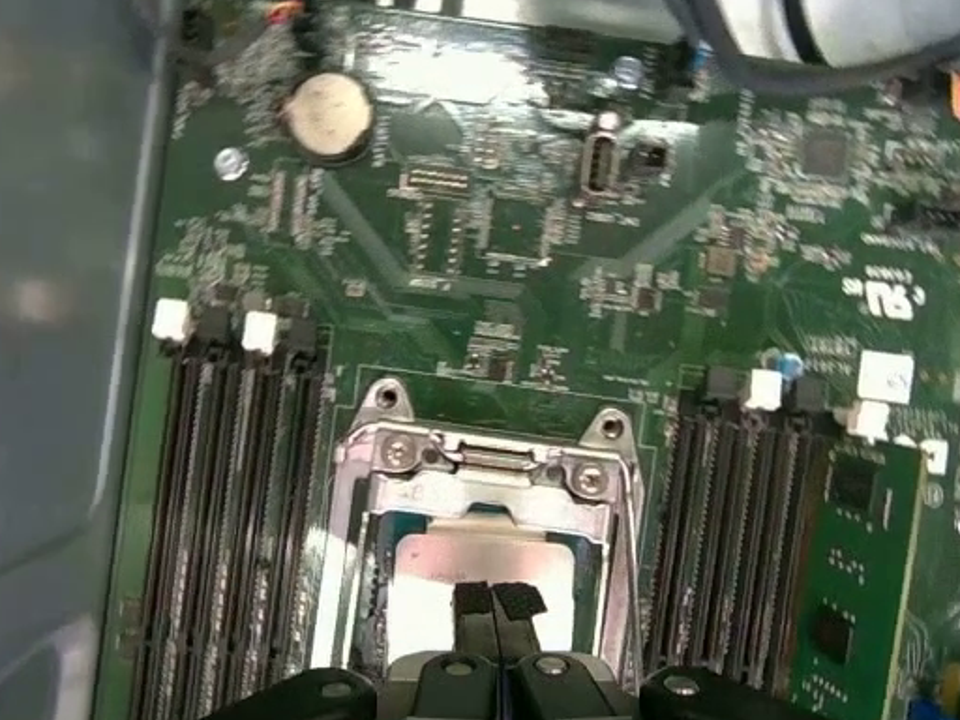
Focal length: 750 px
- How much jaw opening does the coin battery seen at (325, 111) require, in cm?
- 2.0 cm
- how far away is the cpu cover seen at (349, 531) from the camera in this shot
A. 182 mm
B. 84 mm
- A
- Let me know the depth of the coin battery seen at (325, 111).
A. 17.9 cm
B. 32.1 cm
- A
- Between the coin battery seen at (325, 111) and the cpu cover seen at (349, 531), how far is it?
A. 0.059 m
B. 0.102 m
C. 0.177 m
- B
